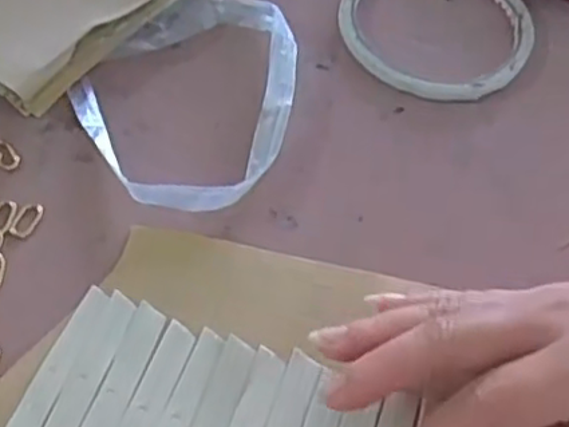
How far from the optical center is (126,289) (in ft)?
1.123

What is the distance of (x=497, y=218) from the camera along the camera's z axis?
36.7cm

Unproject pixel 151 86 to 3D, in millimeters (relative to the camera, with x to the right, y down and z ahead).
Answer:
(-63, -61, 390)

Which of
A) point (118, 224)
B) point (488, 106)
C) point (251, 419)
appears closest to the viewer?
point (251, 419)

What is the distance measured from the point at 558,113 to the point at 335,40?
11.1cm

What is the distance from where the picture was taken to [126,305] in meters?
0.333

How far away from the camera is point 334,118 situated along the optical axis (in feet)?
1.263

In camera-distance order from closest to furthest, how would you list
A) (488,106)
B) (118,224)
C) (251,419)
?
(251,419)
(118,224)
(488,106)

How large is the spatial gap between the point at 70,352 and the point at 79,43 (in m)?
0.152

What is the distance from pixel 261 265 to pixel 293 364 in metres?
0.046

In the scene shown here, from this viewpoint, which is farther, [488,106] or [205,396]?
[488,106]

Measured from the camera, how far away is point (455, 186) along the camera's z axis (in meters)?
0.376

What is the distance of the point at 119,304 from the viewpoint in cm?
33.4

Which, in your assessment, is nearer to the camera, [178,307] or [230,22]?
[178,307]

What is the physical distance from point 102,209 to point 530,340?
185 mm

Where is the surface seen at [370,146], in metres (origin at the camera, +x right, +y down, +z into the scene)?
(0.039, -0.031, 0.380)

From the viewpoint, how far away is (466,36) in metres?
0.415

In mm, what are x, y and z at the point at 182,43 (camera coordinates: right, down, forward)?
(-50, -84, 403)

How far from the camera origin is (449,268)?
13.87 inches

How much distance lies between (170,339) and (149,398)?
25mm

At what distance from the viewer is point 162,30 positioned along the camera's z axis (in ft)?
1.314

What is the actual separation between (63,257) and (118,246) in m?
0.024

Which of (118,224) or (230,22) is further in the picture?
(230,22)
